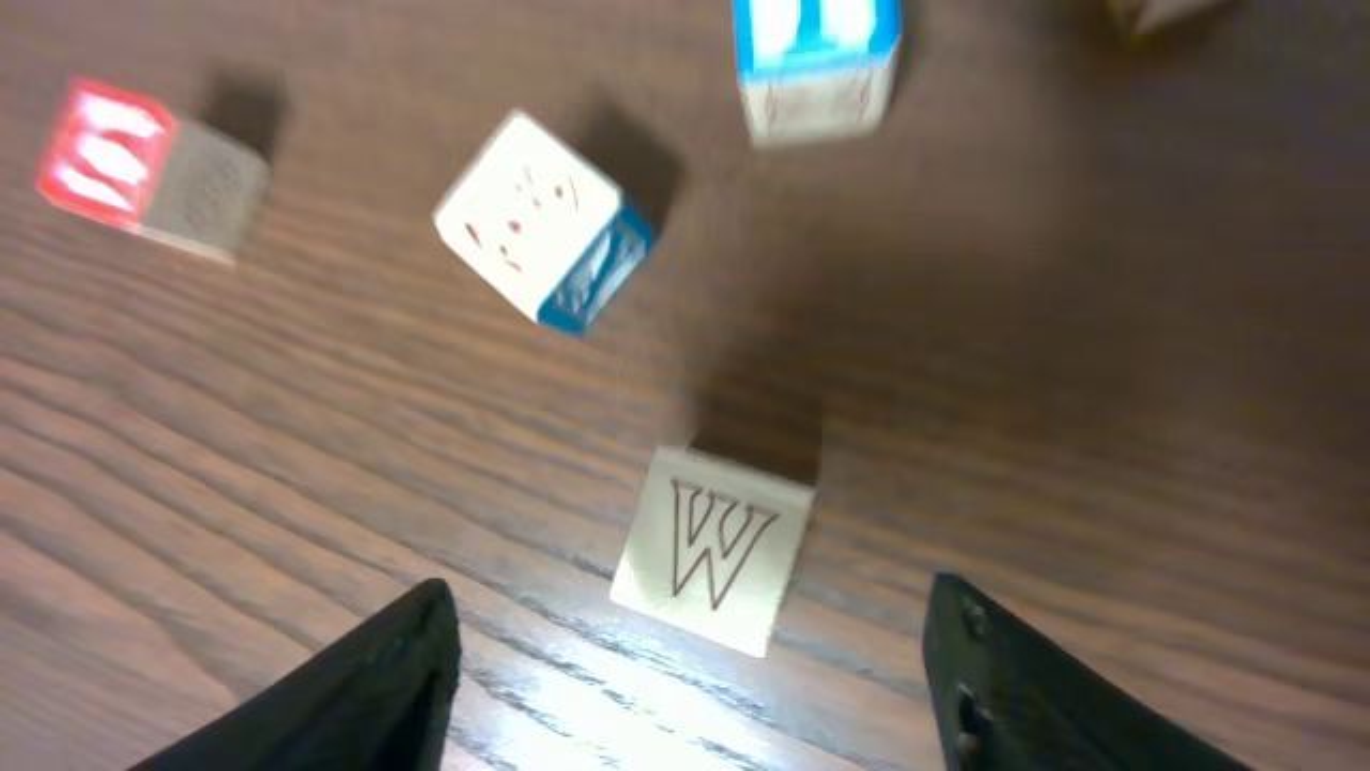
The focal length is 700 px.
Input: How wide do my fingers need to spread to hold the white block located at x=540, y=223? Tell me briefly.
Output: I'd say 4.1 centimetres.
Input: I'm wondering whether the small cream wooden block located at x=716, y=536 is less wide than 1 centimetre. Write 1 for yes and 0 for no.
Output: 0
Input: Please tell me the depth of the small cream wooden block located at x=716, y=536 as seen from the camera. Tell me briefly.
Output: 12.9 centimetres or so.
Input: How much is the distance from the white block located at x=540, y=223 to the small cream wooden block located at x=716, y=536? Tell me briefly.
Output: roughly 7.1 centimetres
